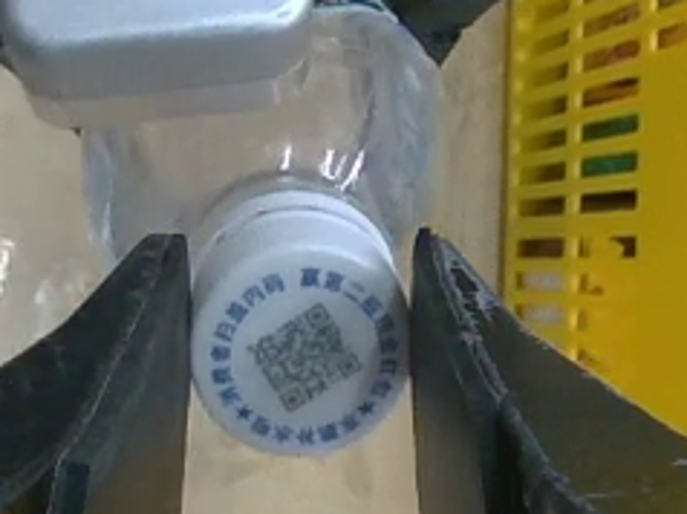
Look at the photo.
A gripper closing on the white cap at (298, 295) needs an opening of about 2.1 centimetres.
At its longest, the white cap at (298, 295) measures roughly 3.2 centimetres.
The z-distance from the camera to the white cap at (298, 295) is 13.4 centimetres.
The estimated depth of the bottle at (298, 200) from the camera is 14.3 centimetres.
